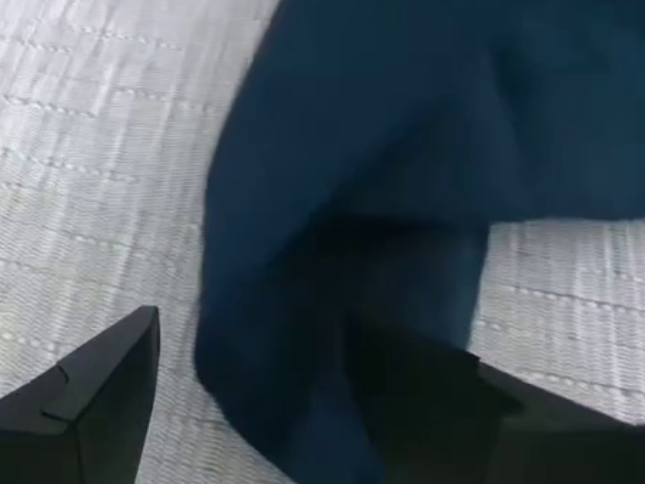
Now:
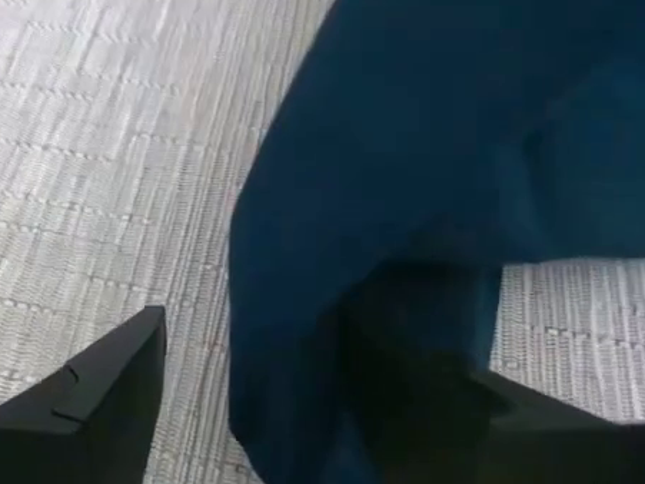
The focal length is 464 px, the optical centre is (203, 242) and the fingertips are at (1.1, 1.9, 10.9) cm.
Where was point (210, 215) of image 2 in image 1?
[194, 173]
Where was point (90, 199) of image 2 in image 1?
[72, 156]
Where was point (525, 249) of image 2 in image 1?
[507, 201]
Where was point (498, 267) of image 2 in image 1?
[484, 225]
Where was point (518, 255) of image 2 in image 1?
[499, 207]
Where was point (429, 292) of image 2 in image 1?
[414, 250]
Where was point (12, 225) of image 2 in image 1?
out of view
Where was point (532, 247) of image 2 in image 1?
[515, 198]
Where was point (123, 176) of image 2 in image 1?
[106, 133]
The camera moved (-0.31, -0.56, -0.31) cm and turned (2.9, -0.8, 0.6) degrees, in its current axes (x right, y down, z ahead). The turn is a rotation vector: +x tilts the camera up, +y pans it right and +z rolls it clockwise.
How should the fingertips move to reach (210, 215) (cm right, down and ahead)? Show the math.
In image 1: (194, 173)
Lens distortion: small
Corrected for the turn = (194, 173) rotated by (-2.9, 0.8, -0.6) degrees = (200, 197)
Disparity in y = 197 − 215 = -18 px
Pixels from centre = 197 − 242 = -45 px
Depth = (focal length × move down − pixels from centre × move ahead) / disparity = (464 × (-0.56) − (-45) × (-0.31)) / (-18) = (-259.84 − 13.95) / (-18) = -273.79 / (-18) = 15.2 cm
Right of the camera = (x − centre x) × depth / focal length = (210 − 203) × 15.2 / 464 = 0.2 cm
Down from the camera = (y − centre y) × depth / focal length = (215 − 242) × 15.2 / 464 = -0.9 cm
Offset = (right, down, depth) − fingertips = (0.2, -0.9, 15.2) − (1.1, 1.9, 10.9) = (-0.9, -2.8, 4.3) cm
Between the fingers? no
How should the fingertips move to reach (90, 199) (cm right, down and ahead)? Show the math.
In image 1: (72, 156)
Lens distortion: small
Corrected for the turn = (72, 156) rotated by (-2.9, 0.8, -0.6) degrees = (79, 182)
Disparity in y = 182 − 199 = -17 px
Pixels from centre = 182 − 242 = -60 px
Depth = (focal length × move down − pixels from centre × move ahead) / disparity = (464 × (-0.56) − (-60) × (-0.31)) / (-17) = (-259.84 − 18.6) / (-17) = -278.44 / (-17) = 16.4 cm
Right of the camera = (x − centre x) × depth / focal length = (90 − 203) × 16.4 / 464 = -4.0 cm
Down from the camera = (y − centre y) × depth / focal length = (199 − 242) × 16.4 / 464 = -1.5 cm
Offset = (right, down, depth) − fingertips = (-4.0, -1.5, 16.4) − (1.1, 1.9, 10.9) = (-5.1, -3.4, 5.5) cm
Between the fingers? no
